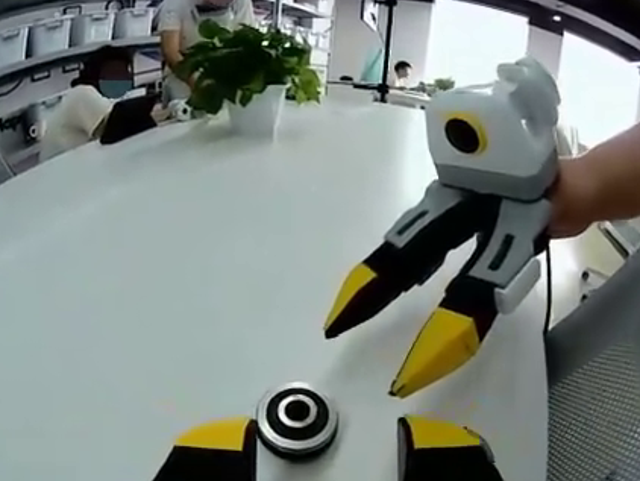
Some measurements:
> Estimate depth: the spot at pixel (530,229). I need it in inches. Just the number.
5.7
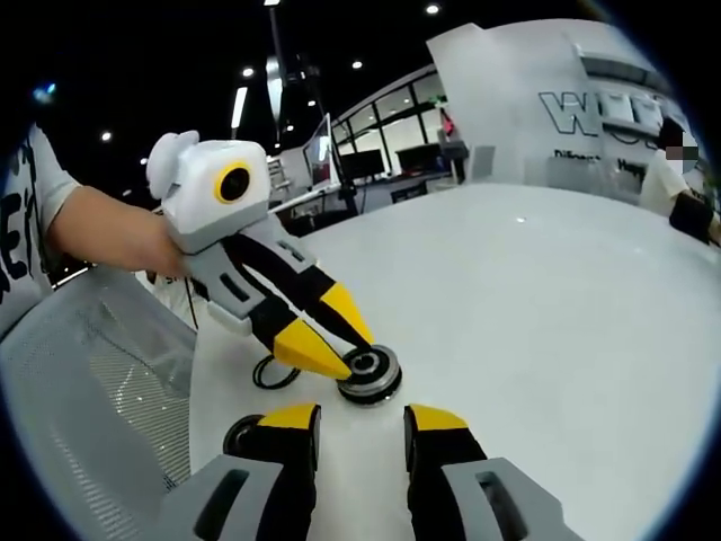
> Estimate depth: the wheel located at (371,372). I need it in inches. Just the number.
5.4
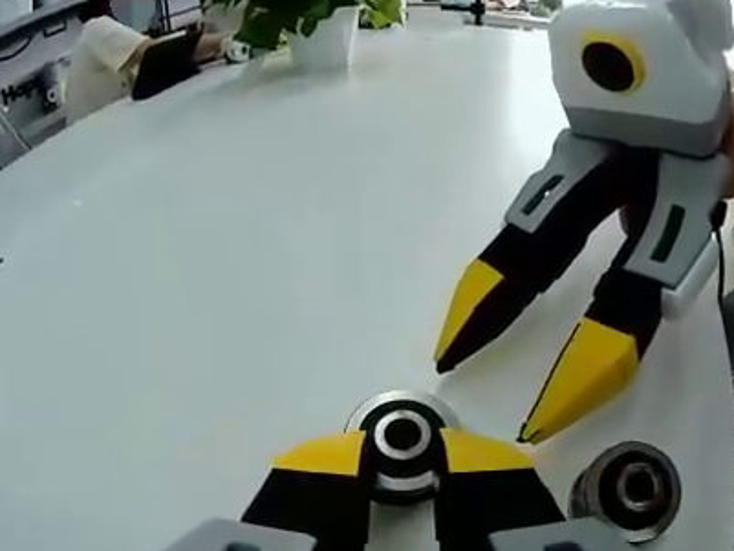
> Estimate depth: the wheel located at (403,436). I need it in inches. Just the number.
5.0
